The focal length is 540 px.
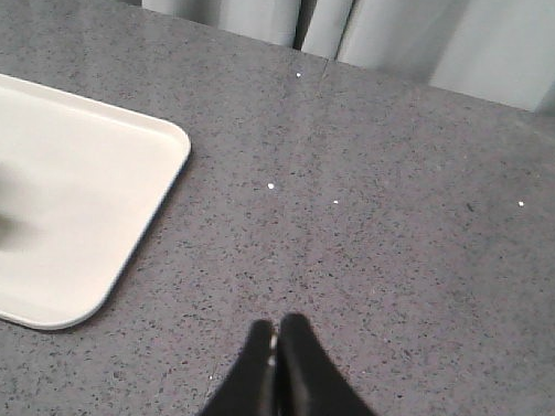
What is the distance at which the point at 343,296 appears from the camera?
402 millimetres

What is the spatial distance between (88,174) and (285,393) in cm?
39.0

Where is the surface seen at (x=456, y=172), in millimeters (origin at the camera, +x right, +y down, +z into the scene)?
(171, -34, 523)

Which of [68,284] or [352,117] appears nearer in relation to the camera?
[68,284]

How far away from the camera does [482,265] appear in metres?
0.445

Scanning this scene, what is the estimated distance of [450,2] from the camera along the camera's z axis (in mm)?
596

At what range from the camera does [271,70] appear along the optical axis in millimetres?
596

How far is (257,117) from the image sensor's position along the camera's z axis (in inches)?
21.01

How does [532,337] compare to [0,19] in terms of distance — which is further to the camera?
[0,19]

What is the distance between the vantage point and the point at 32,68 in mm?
530

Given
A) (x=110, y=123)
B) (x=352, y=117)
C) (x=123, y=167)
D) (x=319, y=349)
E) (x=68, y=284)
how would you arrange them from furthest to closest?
(x=352, y=117) → (x=110, y=123) → (x=123, y=167) → (x=68, y=284) → (x=319, y=349)

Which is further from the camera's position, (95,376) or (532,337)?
(532,337)

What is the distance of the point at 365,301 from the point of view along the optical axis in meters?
0.402

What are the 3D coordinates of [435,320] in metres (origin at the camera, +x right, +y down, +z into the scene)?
(0.115, 0.082, 0.400)

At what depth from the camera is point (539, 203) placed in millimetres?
511

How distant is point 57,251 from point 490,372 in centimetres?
31.4

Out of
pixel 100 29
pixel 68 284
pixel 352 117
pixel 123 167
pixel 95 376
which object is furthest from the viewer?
pixel 100 29

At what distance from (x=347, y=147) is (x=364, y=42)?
158 mm

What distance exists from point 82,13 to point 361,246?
0.416 meters

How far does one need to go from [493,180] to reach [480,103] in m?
0.129

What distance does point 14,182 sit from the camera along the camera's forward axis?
424 millimetres

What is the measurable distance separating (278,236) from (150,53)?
0.274 metres

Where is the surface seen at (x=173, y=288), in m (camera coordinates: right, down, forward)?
(-0.073, 0.057, 0.383)
